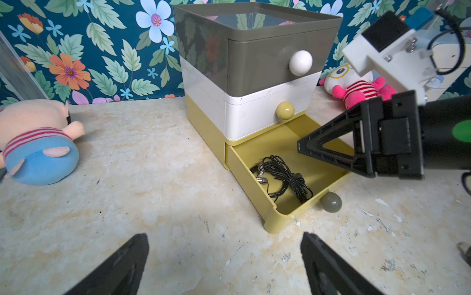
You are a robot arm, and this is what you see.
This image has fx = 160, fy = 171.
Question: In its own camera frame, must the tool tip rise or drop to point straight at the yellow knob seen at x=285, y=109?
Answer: up

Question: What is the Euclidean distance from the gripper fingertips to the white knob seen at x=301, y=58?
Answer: roughly 21.7 centimeters

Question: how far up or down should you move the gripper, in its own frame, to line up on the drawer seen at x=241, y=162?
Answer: 4.8 centimeters down

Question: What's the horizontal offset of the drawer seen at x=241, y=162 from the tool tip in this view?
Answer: 2.1 centimeters to the right

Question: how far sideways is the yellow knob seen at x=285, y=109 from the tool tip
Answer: 9.2 centimeters to the right

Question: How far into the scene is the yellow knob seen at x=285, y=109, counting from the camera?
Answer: roughly 26.1 centimeters

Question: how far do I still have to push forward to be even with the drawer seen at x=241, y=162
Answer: roughly 16.0 centimeters

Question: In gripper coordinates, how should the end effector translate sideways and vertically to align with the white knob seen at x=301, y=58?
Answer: 9.5 centimeters to the right and 8.9 centimeters up

